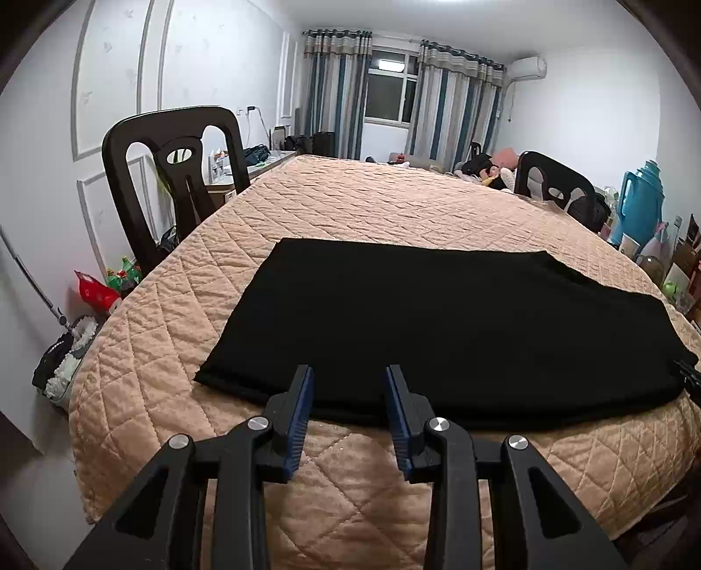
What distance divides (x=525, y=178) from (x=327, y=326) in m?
0.86

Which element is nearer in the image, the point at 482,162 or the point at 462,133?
the point at 482,162

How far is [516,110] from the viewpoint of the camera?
2.63 m

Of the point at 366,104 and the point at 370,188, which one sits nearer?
the point at 370,188

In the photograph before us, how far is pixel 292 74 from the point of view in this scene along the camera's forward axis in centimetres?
277.3

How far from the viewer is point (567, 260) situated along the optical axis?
1.042 ft

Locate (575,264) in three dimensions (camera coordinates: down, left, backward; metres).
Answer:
(-0.061, -0.370, -0.314)

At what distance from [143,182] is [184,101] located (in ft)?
2.07

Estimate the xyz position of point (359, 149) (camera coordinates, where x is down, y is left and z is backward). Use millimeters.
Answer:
(-2389, -207, -3744)

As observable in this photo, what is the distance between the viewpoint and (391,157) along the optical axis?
352.6cm

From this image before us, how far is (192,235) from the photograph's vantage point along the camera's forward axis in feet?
0.77

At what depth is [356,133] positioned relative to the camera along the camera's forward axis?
357.8 centimetres

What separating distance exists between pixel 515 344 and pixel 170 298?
0.24m

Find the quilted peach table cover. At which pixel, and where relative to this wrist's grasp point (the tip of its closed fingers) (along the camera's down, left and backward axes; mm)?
(351, 205), offset (-164, -7, -217)

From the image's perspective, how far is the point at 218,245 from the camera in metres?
0.23

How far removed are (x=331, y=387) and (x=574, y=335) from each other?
200 millimetres

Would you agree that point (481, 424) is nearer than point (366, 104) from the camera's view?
Yes

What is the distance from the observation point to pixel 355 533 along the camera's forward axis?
0.07 meters
